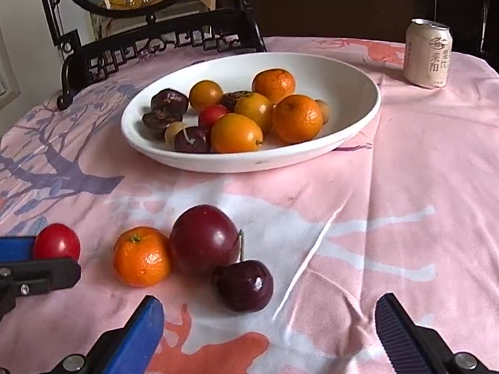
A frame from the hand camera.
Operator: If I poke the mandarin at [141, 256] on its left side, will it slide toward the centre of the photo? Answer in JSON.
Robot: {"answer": "yes"}
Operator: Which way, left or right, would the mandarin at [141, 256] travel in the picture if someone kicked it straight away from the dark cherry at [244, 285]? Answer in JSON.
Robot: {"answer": "left"}
